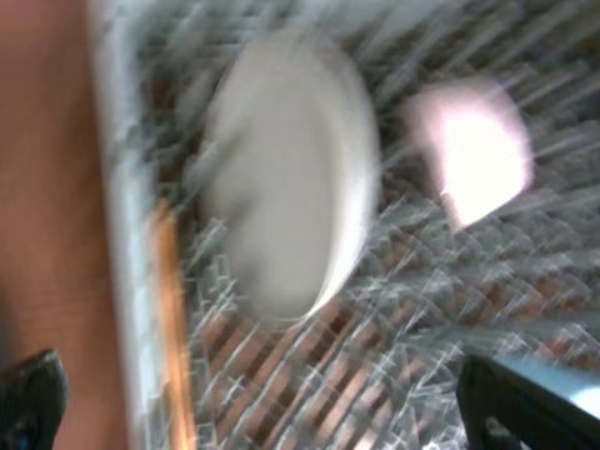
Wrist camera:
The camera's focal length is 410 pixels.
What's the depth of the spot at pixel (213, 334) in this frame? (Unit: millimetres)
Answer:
348
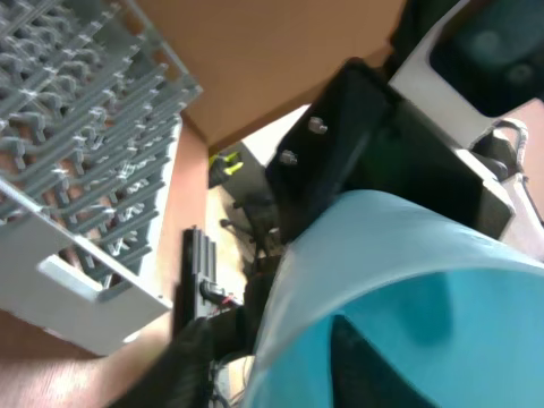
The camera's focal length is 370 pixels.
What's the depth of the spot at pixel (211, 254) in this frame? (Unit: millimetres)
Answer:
616
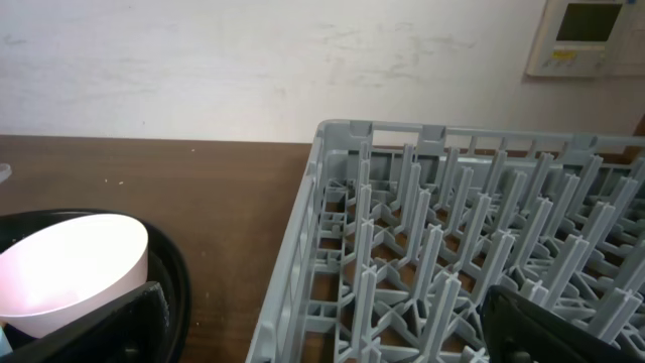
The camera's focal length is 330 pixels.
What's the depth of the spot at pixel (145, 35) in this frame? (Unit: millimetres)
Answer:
543
